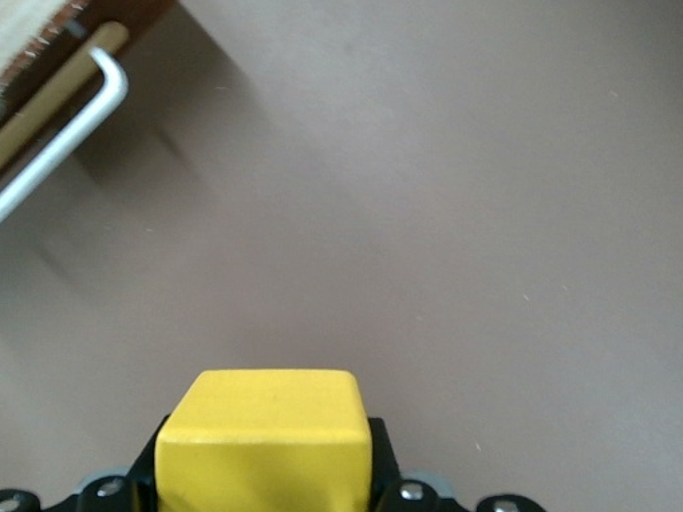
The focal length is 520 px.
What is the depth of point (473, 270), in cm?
46.6
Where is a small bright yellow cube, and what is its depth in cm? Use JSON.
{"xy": [264, 449], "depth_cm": 10.9}
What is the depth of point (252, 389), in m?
0.139
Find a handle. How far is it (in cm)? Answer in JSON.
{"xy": [103, 103], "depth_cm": 34.3}
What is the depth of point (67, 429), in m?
0.524
